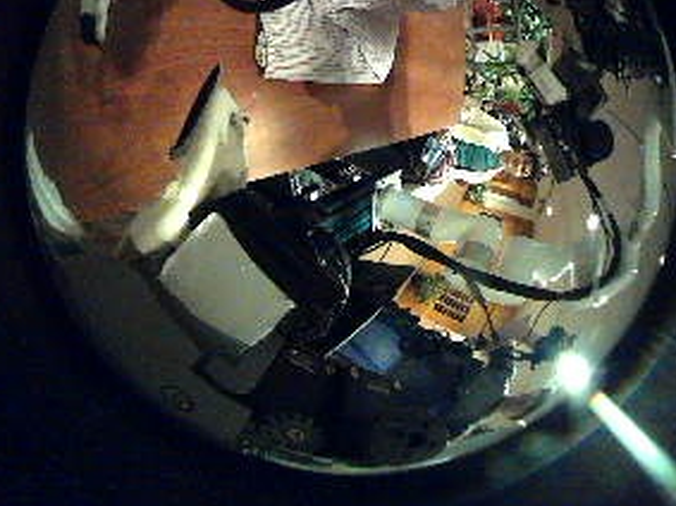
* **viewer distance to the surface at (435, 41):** 19.6 cm
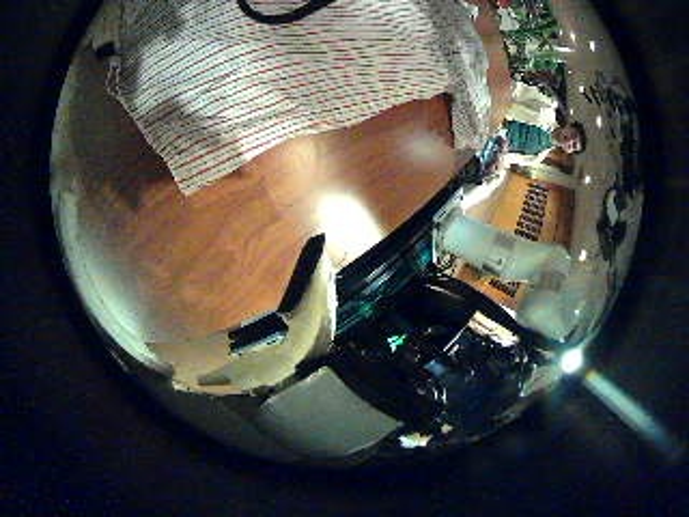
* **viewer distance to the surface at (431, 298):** 32.3 cm
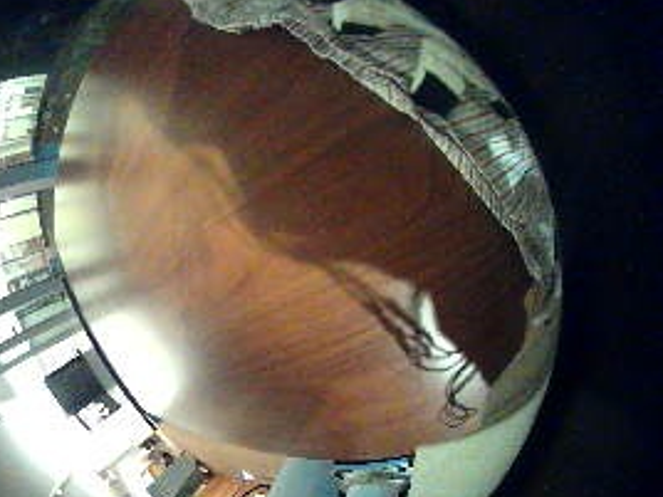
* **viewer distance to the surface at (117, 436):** 81.3 cm
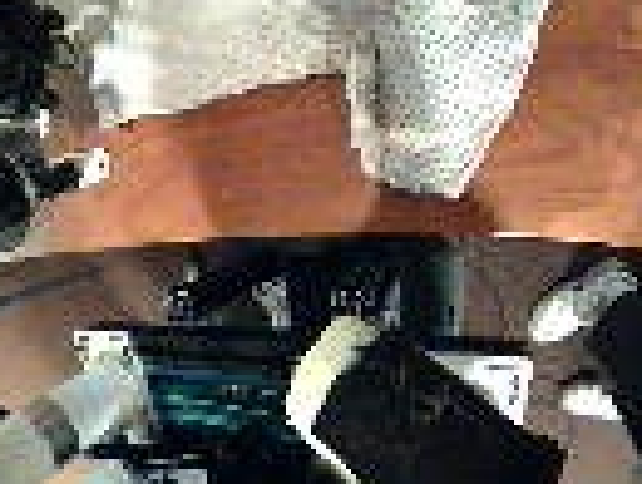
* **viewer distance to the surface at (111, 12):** 30.8 cm
